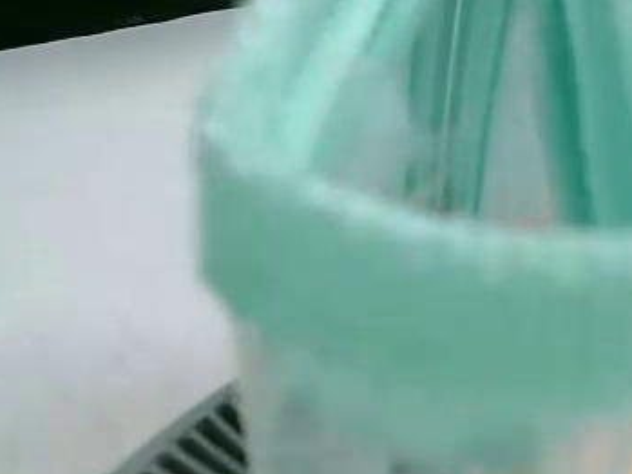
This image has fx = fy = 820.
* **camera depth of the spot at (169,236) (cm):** 35.0
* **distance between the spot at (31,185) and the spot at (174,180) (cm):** 6.4
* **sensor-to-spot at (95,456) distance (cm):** 27.7
